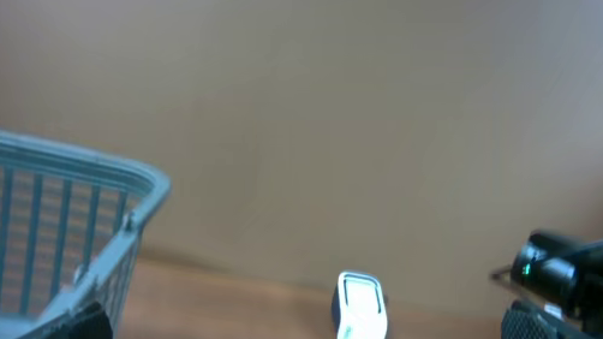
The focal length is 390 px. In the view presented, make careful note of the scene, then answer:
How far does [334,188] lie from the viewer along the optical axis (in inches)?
30.94

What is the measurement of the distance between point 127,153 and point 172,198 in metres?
0.12

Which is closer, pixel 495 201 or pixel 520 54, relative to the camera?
pixel 520 54

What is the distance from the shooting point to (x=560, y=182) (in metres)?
0.81

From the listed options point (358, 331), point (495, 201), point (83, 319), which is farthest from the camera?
point (495, 201)

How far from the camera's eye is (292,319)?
73.3cm

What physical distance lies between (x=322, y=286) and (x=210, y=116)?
1.424ft

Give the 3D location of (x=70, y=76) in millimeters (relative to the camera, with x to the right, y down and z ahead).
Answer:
(-404, -163, 693)

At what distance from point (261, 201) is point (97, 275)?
1.683 ft

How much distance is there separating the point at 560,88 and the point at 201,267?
810 millimetres

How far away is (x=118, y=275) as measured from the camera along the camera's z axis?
393mm

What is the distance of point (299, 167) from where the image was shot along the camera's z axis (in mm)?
768

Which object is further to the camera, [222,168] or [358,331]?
[222,168]

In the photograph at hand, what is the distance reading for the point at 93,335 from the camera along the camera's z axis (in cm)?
8.8

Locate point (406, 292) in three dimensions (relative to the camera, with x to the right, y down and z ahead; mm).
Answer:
(239, 280, 871)

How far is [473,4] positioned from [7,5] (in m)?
0.79

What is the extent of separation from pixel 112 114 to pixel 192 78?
0.16 meters

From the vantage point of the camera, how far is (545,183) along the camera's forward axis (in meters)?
0.81

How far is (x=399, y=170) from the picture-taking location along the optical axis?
78.3cm

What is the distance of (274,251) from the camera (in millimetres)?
819

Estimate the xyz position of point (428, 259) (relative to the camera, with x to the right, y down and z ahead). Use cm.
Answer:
(28.1, 19.8, 84.9)

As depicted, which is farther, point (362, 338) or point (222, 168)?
point (222, 168)

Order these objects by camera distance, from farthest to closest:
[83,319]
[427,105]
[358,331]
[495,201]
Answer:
[495,201] → [427,105] → [358,331] → [83,319]
